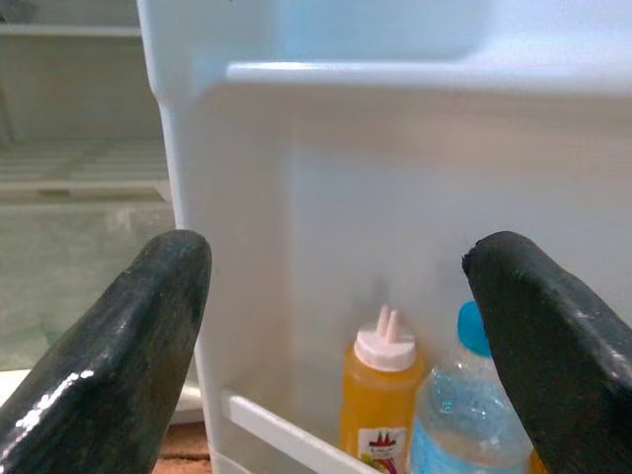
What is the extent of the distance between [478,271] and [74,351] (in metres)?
0.083

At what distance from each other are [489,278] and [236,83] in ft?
0.481

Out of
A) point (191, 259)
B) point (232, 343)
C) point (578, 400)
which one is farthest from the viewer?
point (232, 343)

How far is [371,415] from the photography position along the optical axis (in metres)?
0.227

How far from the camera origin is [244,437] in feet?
0.866

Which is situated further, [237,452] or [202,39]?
[237,452]

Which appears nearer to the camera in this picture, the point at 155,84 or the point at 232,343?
the point at 155,84

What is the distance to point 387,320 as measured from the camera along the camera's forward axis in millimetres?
224

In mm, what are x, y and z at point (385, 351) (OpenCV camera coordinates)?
(39, 64, 218)

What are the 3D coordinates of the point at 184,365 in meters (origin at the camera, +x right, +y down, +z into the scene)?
(-0.026, 0.027, 0.080)

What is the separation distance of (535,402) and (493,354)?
1.6cm

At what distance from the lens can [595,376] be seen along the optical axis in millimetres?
59

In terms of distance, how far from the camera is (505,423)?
0.174 metres

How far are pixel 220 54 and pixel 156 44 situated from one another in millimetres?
28

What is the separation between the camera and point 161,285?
0.236ft

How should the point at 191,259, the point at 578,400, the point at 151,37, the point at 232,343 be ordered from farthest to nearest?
the point at 232,343
the point at 151,37
the point at 191,259
the point at 578,400

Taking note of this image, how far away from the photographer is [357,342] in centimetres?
23.3

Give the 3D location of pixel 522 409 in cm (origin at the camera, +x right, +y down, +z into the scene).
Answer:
(4.1, 3.5, 7.8)

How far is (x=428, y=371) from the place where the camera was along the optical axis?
0.745 ft

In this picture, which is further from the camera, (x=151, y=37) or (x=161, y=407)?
(x=151, y=37)

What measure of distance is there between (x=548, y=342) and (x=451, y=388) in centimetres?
14.0

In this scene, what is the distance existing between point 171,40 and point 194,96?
0.024 meters

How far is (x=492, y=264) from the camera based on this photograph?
0.089 m
